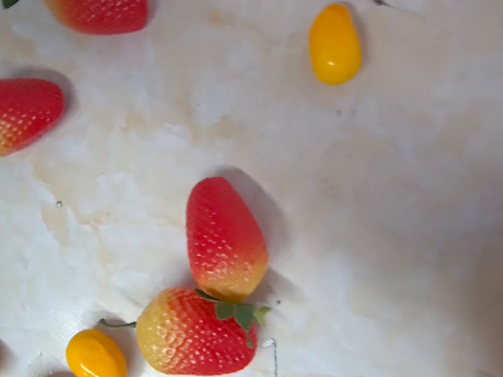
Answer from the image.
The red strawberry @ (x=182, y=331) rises 31mm from the table.
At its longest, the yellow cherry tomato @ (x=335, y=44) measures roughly 38mm.
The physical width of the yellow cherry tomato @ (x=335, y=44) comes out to 24mm.
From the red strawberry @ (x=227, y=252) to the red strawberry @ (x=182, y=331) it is 42mm.
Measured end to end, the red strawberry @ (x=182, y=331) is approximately 61mm.
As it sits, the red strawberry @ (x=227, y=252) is 30mm tall.
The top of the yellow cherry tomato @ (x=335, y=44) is 19mm above the table.
